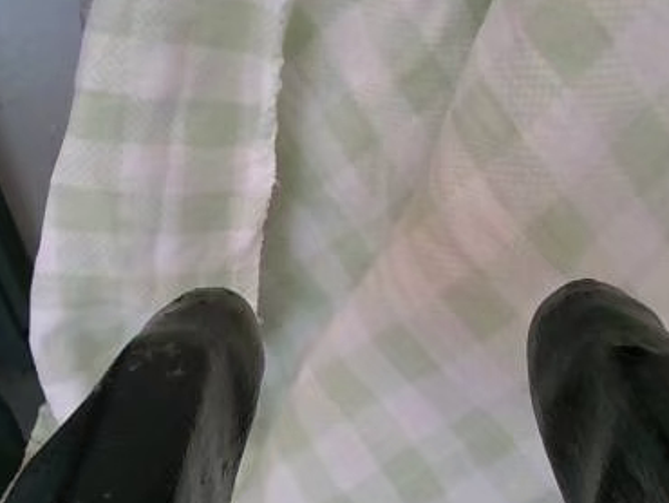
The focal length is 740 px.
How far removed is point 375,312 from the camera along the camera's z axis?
175mm

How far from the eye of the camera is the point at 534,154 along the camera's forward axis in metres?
0.142

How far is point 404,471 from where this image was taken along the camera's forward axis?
0.175m

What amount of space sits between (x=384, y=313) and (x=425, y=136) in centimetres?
4.2

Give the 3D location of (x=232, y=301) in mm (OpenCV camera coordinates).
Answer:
(-14, 7, 104)

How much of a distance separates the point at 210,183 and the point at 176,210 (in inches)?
0.39

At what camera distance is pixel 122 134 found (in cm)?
15.4

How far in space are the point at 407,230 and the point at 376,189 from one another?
1.4 centimetres

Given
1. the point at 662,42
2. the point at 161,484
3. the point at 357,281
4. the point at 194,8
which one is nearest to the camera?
the point at 161,484

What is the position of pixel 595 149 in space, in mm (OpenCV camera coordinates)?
(49, -19, 137)

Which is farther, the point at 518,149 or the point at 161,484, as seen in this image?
the point at 518,149

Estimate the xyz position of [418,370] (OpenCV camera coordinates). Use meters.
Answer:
(0.020, 0.028, 0.170)

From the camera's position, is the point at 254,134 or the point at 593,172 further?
the point at 254,134

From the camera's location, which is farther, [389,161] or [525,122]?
[389,161]

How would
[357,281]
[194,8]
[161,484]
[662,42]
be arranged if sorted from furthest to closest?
[357,281] → [194,8] → [662,42] → [161,484]

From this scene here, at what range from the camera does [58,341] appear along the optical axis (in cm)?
17.1

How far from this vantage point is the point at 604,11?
0.132 metres

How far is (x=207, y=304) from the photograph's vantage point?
0.097 meters

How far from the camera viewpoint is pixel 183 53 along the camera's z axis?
0.155 metres

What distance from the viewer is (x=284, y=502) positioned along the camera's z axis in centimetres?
18.8

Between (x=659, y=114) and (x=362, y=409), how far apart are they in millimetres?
93

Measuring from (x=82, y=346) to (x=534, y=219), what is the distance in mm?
107

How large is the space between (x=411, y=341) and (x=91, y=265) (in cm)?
7.5
